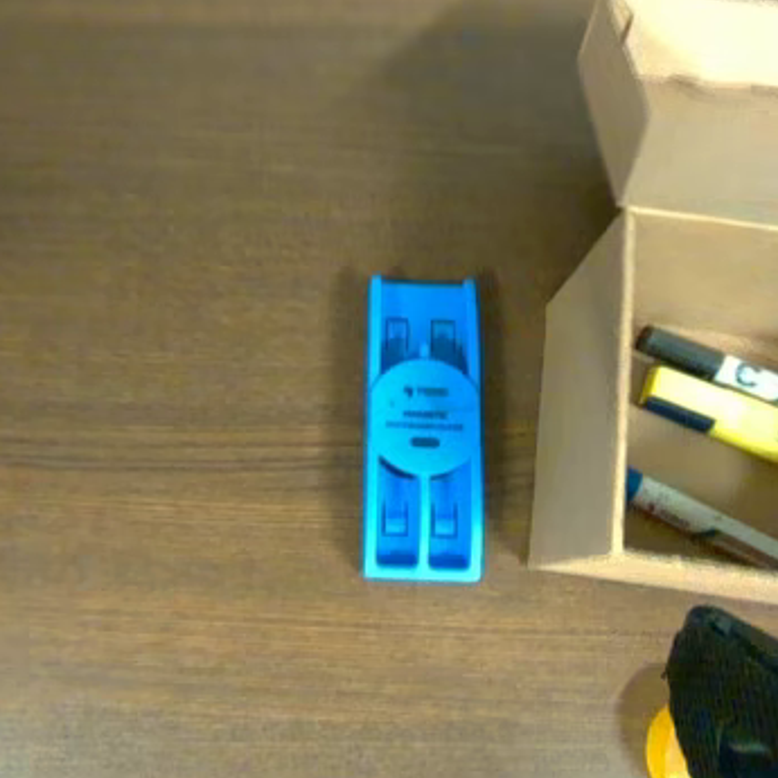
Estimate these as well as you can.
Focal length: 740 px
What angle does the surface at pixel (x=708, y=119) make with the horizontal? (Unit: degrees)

27°

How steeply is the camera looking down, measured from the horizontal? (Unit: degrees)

73°

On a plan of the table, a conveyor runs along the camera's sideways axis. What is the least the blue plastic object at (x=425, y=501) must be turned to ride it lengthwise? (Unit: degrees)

89°

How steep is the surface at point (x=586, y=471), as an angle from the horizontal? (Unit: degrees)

89°

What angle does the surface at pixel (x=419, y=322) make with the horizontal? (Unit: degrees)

9°

